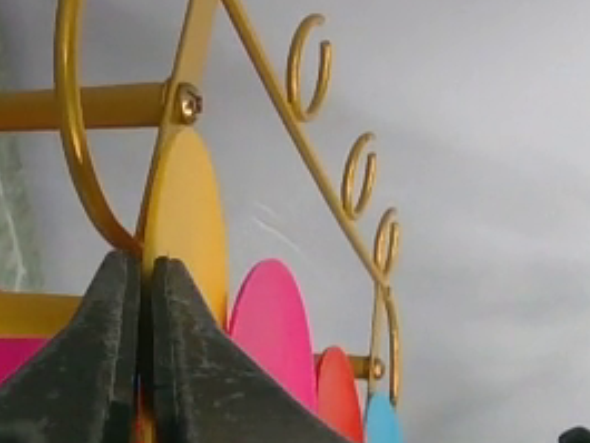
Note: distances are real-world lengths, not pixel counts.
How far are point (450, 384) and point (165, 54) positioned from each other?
1.154 ft

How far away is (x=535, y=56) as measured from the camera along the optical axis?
64.3 centimetres

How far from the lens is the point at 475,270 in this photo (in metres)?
0.703

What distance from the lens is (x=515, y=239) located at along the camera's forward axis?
2.262ft

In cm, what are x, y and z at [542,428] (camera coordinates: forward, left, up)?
(73.5, -19.0, -16.1)

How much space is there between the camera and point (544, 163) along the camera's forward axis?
66.7 cm

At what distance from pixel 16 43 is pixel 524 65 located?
40.9 cm

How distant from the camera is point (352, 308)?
73.5cm

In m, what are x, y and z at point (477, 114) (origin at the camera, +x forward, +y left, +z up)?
(0.665, -0.131, 0.080)

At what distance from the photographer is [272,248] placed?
2.400 ft

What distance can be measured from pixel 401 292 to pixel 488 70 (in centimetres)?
18.8

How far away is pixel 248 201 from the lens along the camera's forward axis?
72.3 centimetres

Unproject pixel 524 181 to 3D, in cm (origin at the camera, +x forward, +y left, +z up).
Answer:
(67.4, -16.5, 3.1)

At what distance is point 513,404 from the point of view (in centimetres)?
73.4

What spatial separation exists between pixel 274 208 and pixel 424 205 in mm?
117

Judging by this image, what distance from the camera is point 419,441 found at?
30.00 inches
